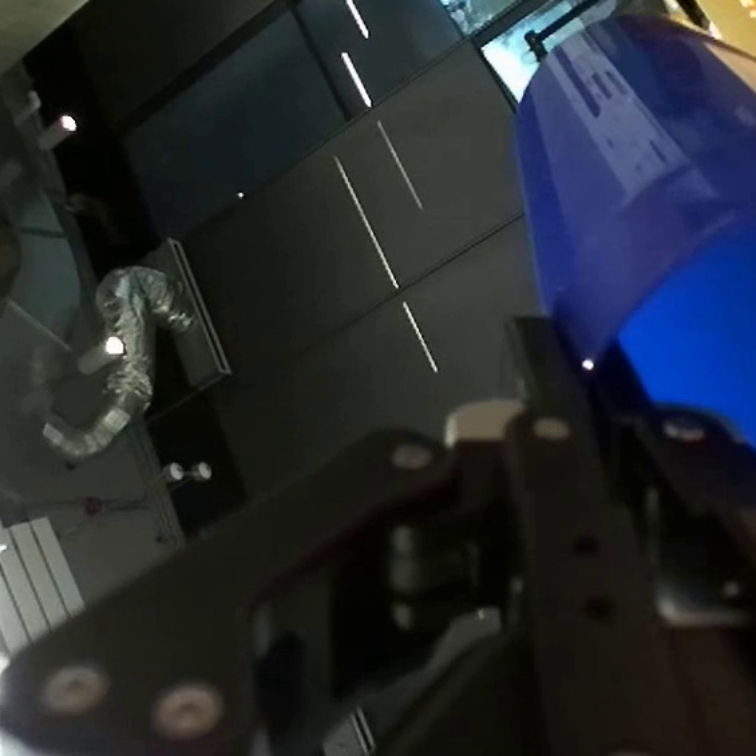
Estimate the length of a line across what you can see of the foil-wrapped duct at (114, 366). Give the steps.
Physical size: about 112.6 cm
Opposite edges: (69, 458), (162, 273)
Apparent size = sqrt((162 - 69)^2 + (458 - 273)^2) = 207 px
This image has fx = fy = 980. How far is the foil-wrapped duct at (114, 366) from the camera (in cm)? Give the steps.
Depth = focal length * physical size / apparent size = 980 * 112.6 / 207 = 533.1 cm
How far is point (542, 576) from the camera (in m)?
0.091
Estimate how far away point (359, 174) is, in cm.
576.9
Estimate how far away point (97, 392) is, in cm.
514.3
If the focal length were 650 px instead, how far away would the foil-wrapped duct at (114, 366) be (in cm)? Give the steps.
Depth = focal length * physical size / apparent size = 650 * 112.6 / 207 = 353.6 cm
